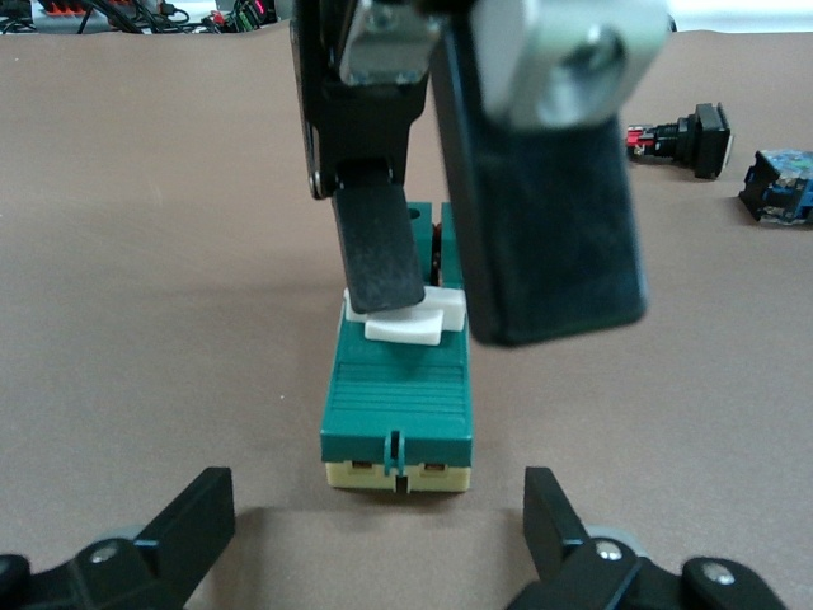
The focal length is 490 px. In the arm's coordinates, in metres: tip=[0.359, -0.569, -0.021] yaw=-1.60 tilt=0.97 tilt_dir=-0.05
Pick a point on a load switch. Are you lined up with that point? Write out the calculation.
Load switch: at (399, 394)
Spot straight below the gripper: (379, 496)
Gap right in the picture ≈ 0.007 m
Gap up in the picture ≈ 0.008 m
Picture right, in the arm's axes = (cos(yaw), sin(yaw)) = (cos(-1.60), sin(-1.60)) = (-0.029, -1.000)
Picture up, in the arm's axes = (-sin(yaw), cos(yaw)) = (1.000, -0.029)
Move = gap right × picture right + gap up × picture up = 0.007 × (-0.029, -1.000) + 0.008 × (1.000, -0.029) = (0.008, -0.007) m
New position = tip + move = (0.359, -0.569) + (0.008, -0.007) = (0.367, -0.576) m
Distance to move = √(0.008² + (-0.007)²) = 0.011 m
Lined up (within 0.02 m)? 0.011 < 0.02, so yes
